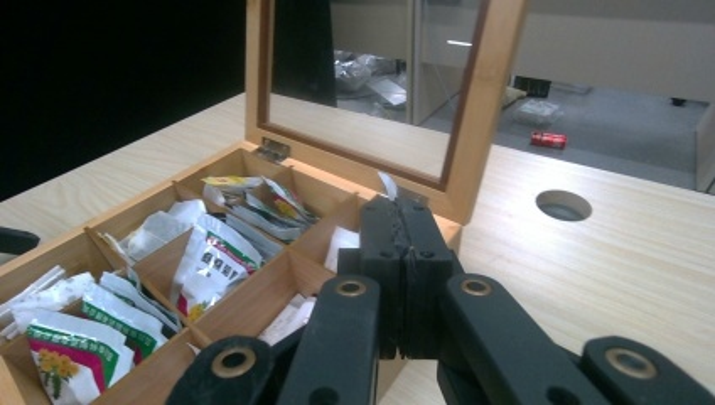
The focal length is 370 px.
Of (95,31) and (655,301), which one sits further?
(95,31)

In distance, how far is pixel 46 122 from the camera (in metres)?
0.72

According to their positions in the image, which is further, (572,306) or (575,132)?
(575,132)

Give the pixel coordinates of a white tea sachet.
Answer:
(387,184)

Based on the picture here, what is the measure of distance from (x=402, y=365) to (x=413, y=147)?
148 mm

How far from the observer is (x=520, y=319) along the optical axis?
0.204ft

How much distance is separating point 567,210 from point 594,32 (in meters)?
1.28

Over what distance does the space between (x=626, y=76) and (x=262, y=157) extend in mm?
1512

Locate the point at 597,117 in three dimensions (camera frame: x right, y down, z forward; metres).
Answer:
(1.201, -0.430, 1.806)

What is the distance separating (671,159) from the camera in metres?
1.49

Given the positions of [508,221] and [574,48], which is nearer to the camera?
[508,221]

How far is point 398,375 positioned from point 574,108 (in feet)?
6.85

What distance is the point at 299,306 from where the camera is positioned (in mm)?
242

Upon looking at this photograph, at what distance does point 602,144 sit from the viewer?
1.61 m

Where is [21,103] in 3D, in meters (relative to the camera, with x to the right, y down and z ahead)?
(-0.624, -0.186, 0.677)

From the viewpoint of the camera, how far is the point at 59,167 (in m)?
0.76

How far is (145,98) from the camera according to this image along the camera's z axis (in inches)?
33.91

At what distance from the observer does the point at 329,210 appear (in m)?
0.30
